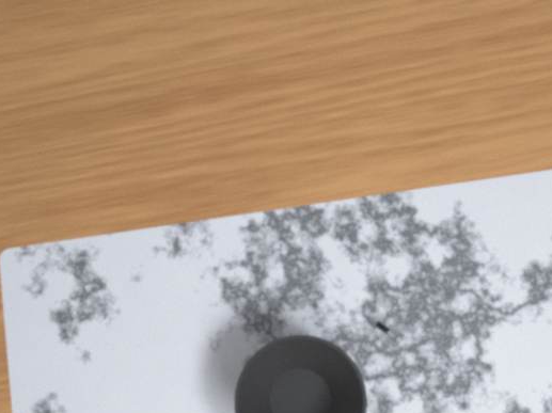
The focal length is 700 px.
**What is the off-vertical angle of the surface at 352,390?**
31°

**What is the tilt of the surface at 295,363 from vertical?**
32°

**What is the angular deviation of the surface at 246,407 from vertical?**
31°

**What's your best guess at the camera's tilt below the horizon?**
77°

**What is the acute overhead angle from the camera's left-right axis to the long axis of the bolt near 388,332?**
36°

